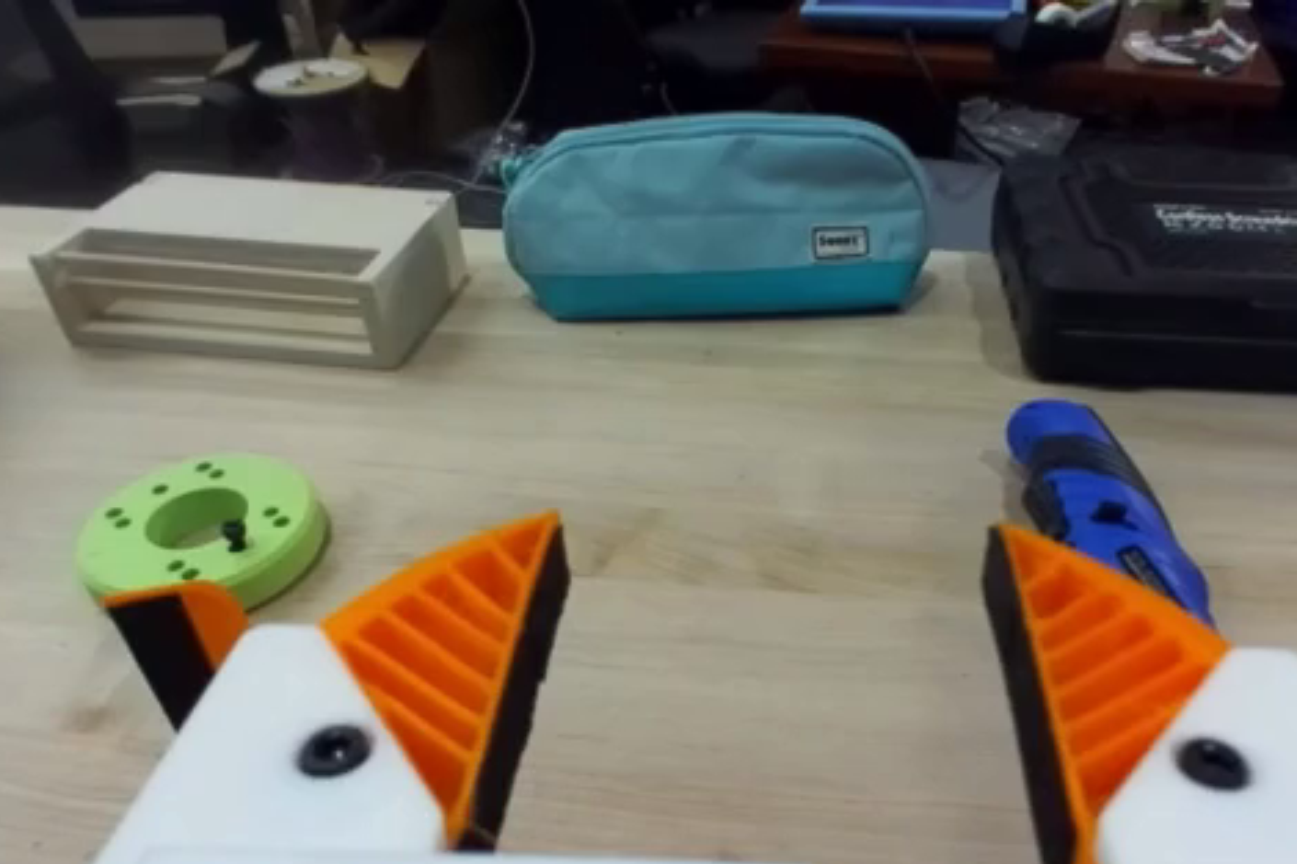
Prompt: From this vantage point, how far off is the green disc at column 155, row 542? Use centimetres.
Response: Approximately 41 cm

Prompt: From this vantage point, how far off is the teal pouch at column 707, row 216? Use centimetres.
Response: Approximately 55 cm

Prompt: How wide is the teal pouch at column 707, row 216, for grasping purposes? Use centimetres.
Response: Approximately 11 cm

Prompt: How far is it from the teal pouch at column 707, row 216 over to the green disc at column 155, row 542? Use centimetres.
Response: Approximately 31 cm

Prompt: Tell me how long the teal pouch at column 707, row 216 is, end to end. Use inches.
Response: Approximately 9 in

